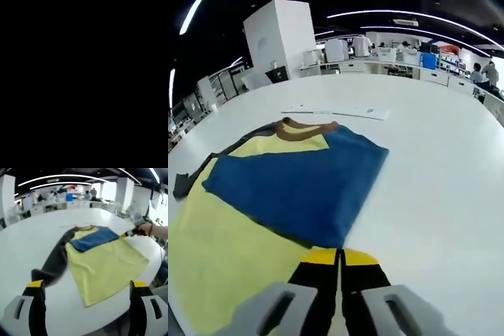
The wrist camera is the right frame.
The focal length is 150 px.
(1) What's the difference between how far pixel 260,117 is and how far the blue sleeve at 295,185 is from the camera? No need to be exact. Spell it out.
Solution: two hundred forty-seven millimetres
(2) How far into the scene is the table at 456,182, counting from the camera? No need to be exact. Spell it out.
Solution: one hundred fifty-four millimetres
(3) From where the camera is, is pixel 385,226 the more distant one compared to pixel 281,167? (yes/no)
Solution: no
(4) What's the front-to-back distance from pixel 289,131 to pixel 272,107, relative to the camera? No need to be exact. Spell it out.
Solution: one hundred ninety-eight millimetres
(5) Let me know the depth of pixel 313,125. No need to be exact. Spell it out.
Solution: two hundred ninety-three millimetres
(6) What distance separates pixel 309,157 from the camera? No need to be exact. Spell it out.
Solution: two hundred fourteen millimetres
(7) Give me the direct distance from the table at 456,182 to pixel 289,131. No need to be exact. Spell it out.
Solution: three hundred four millimetres
